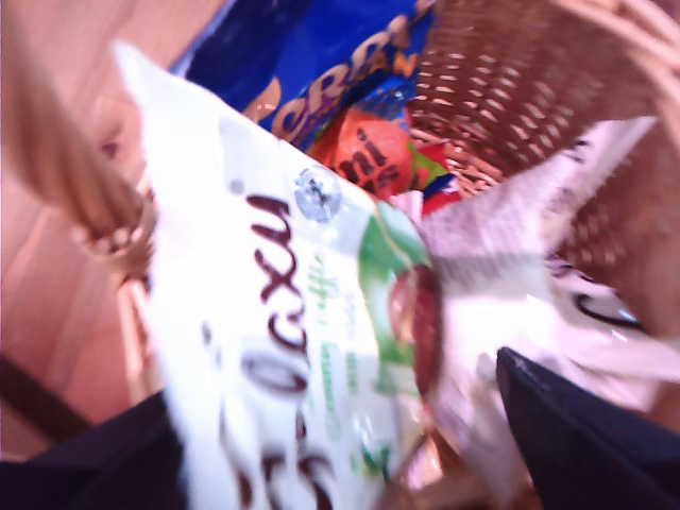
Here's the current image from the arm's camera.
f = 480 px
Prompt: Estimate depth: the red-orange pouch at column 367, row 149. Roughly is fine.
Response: 17 centimetres

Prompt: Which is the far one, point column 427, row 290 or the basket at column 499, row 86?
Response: The basket at column 499, row 86

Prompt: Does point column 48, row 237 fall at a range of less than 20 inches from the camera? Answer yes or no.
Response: Yes

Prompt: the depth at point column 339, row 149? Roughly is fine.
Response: 16 centimetres

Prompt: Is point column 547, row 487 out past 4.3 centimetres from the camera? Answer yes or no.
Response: Yes

